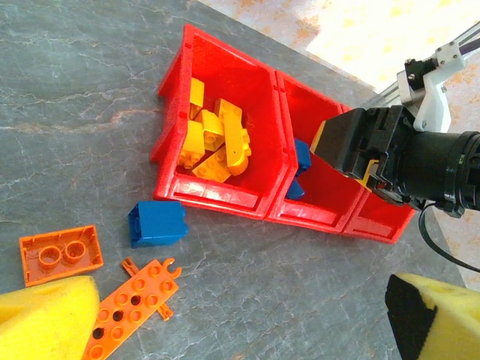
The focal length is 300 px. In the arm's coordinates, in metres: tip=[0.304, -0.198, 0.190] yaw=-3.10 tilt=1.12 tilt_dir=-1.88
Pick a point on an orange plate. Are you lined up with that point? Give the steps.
Orange plate: at (137, 299)
Spot straight below the gripper: (112, 329)
Gap right in the picture ≈ 0.016 m
Gap up in the picture ≈ 0.021 m
Picture right, in the arm's axes = (cos(yaw), sin(yaw)) = (cos(-3.10), sin(-3.10)) = (-0.999, -0.042)
Picture up, in the arm's axes = (-sin(yaw), cos(yaw)) = (0.042, -0.999)
Move = gap right * picture right + gap up * picture up = 0.016 * (-0.999, -0.042) + 0.021 * (0.042, -0.999) = (-0.015, -0.022) m
Target = tip + move = (0.304, -0.198) + (-0.015, -0.022) = (0.289, -0.220) m
Distance to move = sqrt((-0.015)^2 + (-0.022)^2) = 0.027 m
Lined up (within 0.02 m)? 0.027 >= 0.02, so no
